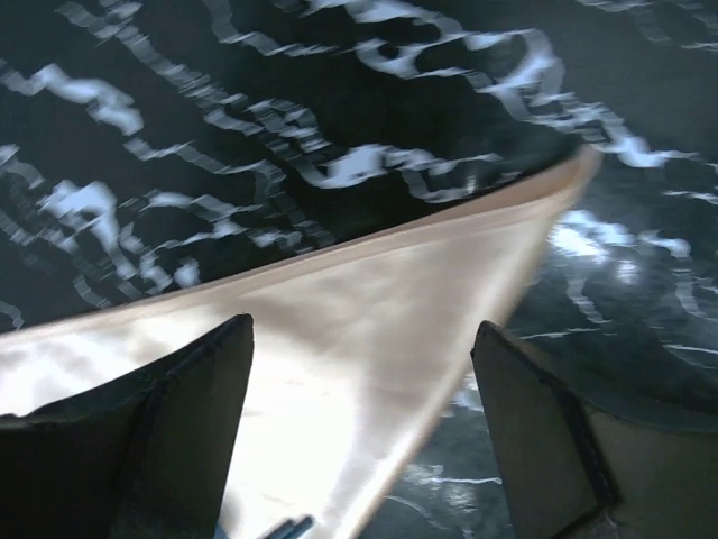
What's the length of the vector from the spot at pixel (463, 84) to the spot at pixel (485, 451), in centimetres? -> Roughly 18.0 centimetres.
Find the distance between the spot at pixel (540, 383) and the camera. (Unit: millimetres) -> Roughly 92 millimetres.
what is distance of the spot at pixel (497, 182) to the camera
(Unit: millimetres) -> 187 millimetres from the camera.
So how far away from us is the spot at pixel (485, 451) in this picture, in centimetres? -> The spot at pixel (485, 451) sits about 23.0 centimetres away.
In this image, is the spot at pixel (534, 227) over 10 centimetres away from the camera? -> yes
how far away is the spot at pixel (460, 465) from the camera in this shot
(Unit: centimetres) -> The camera is 23.5 centimetres from the spot at pixel (460, 465).
